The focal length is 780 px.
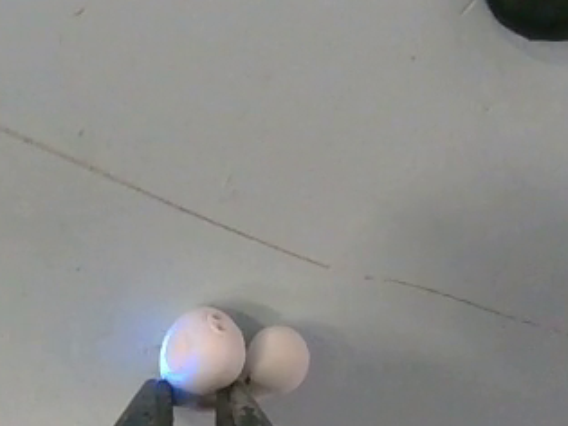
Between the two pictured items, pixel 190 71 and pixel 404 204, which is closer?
pixel 190 71

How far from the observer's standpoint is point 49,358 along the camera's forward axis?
0.139 m

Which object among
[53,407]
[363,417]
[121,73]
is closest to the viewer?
[121,73]

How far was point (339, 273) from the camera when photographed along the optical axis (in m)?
0.151

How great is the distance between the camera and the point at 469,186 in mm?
151

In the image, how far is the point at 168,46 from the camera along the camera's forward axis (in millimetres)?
122

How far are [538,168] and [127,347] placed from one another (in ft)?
0.278

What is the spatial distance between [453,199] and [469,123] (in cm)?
1.5

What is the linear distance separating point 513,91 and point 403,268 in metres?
0.037

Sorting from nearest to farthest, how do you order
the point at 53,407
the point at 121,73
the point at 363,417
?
the point at 121,73, the point at 53,407, the point at 363,417

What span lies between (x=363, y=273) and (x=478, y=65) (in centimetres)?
4.2

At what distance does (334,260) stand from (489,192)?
0.032 metres

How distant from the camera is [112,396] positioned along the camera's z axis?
147 millimetres

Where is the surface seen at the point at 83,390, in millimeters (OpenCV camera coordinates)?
(-39, 34, 145)

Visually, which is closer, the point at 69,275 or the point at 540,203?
the point at 69,275

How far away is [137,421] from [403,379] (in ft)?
0.240

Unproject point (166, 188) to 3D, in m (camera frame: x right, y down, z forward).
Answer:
(-0.020, -0.004, 0.132)

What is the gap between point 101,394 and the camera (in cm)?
14.7

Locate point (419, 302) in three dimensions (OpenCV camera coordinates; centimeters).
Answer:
(2.7, 1.8, 16.0)

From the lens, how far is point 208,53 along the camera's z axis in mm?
125

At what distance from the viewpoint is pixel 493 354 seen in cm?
17.3

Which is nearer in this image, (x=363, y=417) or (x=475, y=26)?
(x=475, y=26)

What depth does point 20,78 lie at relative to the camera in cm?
11.7
